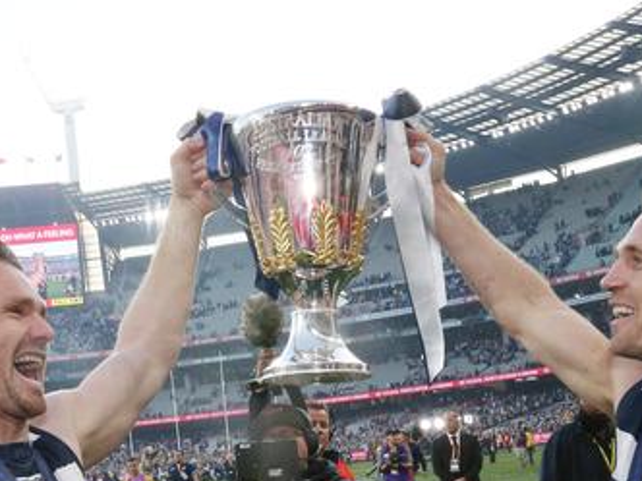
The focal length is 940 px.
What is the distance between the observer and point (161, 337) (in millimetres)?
3211

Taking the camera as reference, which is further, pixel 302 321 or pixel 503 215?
pixel 503 215

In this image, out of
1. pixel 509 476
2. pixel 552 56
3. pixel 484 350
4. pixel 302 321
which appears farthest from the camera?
pixel 484 350

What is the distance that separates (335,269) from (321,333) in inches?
8.2

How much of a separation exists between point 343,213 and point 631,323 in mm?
949

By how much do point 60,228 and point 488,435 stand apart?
30691 mm

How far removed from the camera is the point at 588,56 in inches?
1616

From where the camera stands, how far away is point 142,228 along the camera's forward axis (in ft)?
213

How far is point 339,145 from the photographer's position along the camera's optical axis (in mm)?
2955

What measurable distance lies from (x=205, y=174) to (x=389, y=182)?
2.06 feet

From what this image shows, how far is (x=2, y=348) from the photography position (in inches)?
99.1

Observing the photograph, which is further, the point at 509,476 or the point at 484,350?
the point at 484,350

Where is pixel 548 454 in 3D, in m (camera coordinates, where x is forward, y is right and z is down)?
(6.78, 1.67, 1.57)

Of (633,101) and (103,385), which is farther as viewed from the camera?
(633,101)

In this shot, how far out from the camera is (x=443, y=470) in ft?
39.9

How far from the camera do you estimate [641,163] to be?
53.2 meters

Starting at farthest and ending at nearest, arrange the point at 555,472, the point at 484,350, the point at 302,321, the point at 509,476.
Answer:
the point at 484,350 → the point at 509,476 → the point at 555,472 → the point at 302,321

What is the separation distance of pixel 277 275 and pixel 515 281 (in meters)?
0.77

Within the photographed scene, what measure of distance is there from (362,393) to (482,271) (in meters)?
50.2

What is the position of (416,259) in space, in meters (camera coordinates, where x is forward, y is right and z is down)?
(2.98, 0.30, 0.06)

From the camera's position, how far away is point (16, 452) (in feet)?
8.11

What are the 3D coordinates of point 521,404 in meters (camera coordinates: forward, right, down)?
(48.37, 10.43, 8.57)

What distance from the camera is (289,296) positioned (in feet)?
10.0
